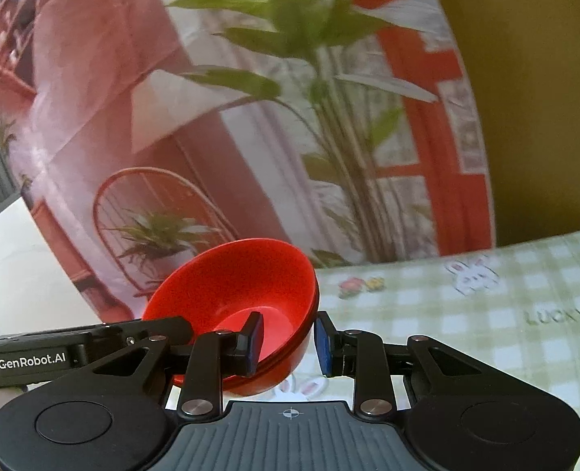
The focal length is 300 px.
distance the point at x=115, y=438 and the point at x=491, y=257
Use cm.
51.9 cm
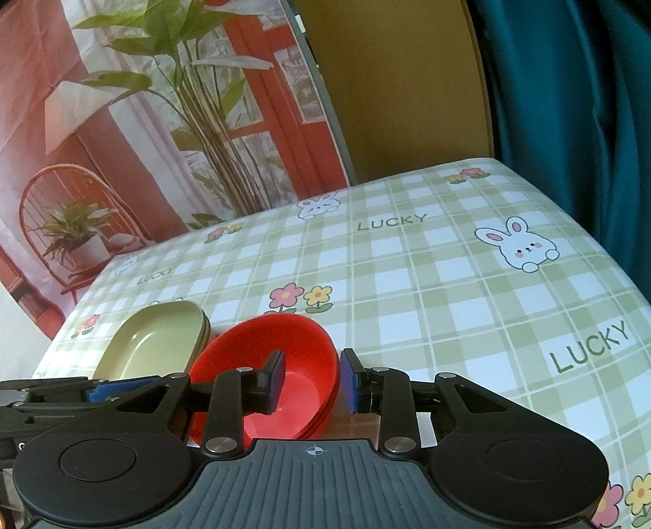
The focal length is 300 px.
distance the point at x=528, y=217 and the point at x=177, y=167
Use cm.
63.3 cm
